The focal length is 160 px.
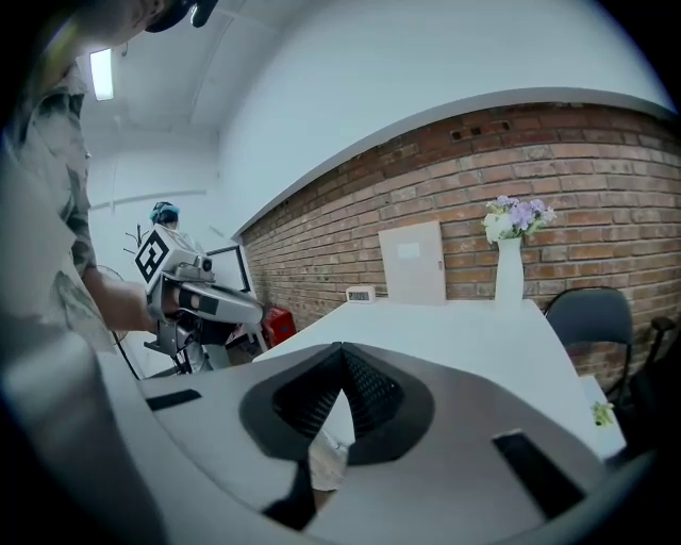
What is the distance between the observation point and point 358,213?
0.796 m

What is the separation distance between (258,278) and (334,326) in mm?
1676

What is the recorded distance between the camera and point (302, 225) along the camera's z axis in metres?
1.103

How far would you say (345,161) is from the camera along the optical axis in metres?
0.713

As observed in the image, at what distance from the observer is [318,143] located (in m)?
0.671

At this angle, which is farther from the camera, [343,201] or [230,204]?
[230,204]

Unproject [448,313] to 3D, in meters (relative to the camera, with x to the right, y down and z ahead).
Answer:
(0.380, 0.170, 0.502)

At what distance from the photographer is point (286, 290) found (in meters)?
1.454

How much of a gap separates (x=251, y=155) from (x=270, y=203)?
22.32 inches

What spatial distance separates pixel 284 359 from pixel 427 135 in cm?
80.1

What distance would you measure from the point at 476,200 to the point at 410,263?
345mm

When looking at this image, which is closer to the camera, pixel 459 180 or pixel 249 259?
pixel 459 180

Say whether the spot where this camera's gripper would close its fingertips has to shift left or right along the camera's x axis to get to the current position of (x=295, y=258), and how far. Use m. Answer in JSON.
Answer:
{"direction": "left", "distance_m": 0.361}

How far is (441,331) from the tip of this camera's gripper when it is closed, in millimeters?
464

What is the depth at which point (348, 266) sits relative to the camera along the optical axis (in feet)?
2.991

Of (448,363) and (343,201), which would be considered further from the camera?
(343,201)

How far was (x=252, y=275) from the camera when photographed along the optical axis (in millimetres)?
2039

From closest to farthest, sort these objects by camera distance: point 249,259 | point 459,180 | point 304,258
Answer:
point 459,180, point 304,258, point 249,259

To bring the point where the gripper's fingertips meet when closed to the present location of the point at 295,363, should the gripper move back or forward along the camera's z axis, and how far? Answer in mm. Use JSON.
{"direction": "back", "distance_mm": 32}

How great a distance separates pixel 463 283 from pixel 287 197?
1.230 meters

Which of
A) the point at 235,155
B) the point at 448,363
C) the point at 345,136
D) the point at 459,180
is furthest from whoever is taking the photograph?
the point at 235,155

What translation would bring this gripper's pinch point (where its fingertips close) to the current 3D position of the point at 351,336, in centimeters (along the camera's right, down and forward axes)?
(4.1, 18.9, 41.5)

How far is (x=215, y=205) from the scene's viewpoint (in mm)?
1933

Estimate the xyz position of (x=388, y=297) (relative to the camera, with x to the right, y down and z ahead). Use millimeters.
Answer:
(214, 144, 708)

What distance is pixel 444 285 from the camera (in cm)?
54.5

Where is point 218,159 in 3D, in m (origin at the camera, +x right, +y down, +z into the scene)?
(-1.936, -1.679, 1.897)

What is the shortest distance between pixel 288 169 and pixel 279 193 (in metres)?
0.173
